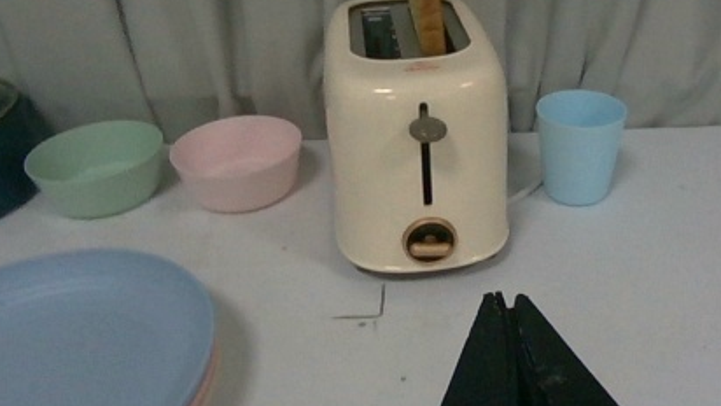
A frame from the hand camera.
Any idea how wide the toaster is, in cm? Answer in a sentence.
That'd be about 12.6cm.

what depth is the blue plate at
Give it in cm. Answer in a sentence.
That's 44.1cm.

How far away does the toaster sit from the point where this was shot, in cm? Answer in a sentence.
The camera is 44.2cm from the toaster.

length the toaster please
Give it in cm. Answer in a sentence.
I make the toaster about 18.8cm.

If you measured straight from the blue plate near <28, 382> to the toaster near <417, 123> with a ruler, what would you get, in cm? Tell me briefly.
Straight line: 29.8cm.

